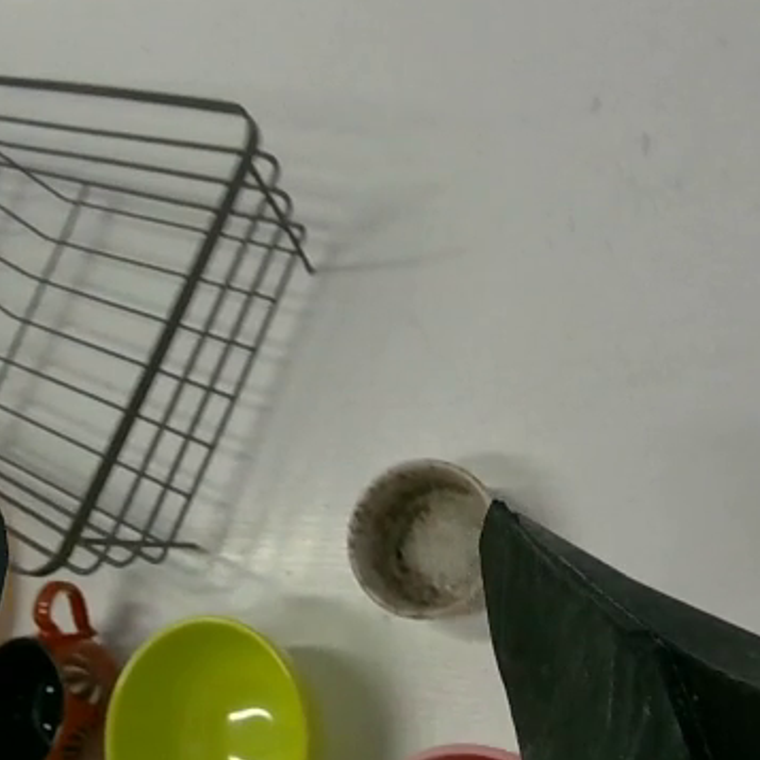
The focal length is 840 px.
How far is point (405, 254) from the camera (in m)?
0.465
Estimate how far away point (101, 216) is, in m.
0.600
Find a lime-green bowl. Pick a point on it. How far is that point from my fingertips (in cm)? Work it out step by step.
Where the fingertips would meet: at (237, 528), depth ≈ 14.9 cm
Lime-green bowl: at (205, 727), depth ≈ 42.7 cm
Ahead = object depth - fingertip depth = 42.7 - 14.9 = 27.8 cm
Right of the fingertips ≈ -2.7 cm
Down from the fingertips ≈ 13.6 cm
Straight-line distance = sqrt(ahead^2 + right^2 + down^2) = sqrt(27.8^2 + (-2.7)^2 + 13.6^2) = 31.1 cm
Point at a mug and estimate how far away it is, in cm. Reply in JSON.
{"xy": [45, 684], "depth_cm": 46.6}
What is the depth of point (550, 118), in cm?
44.2
